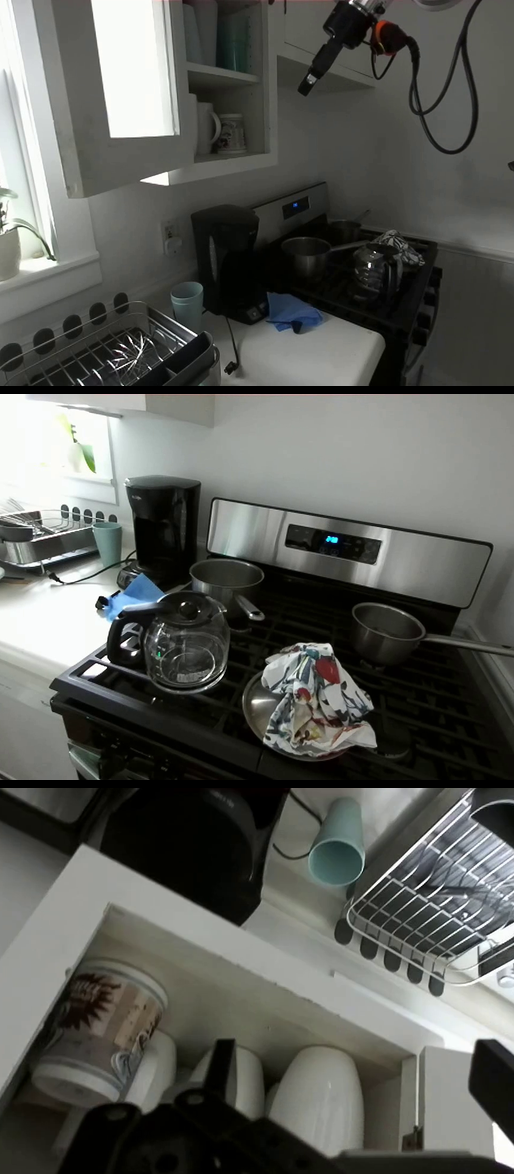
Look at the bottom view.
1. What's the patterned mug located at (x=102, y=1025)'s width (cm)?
It measures about 8.4cm.
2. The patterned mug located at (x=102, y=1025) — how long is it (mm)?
Looks like 125mm.
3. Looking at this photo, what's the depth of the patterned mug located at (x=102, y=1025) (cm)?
37.1cm or so.
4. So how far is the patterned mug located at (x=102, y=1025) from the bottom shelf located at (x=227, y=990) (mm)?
~110mm
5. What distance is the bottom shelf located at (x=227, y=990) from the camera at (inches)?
Around 15.1in.
